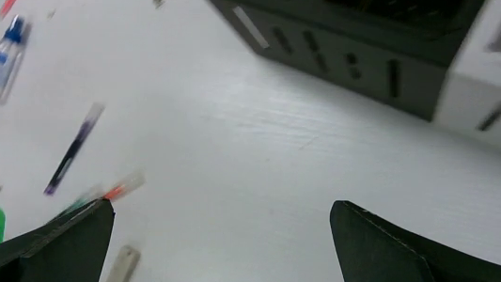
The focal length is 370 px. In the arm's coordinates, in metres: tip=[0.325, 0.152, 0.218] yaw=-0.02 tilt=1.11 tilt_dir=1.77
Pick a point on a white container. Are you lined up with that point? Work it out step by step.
White container: at (486, 86)
Spot straight below the gripper: (319, 221)
Gap right in the image ≈ 0.117 m
Gap up in the image ≈ 0.066 m
Image right, in the arm's axes = (cos(yaw), sin(yaw)) = (cos(-0.02), sin(-0.02)) = (1.000, -0.020)
Image up, in the arm's axes = (-sin(yaw), cos(yaw)) = (0.020, 1.000)
Move = gap right * image right + gap up * image up = 0.117 * (1.000, -0.020) + 0.066 * (0.020, 1.000) = (0.118, 0.064) m
Target = tip + move = (0.325, 0.152) + (0.118, 0.064) = (0.443, 0.216) m
Distance to move = sqrt(0.118^2 + 0.064^2) = 0.134 m
Lined up (within 0.02 m)? 0.134 >= 0.02, so no
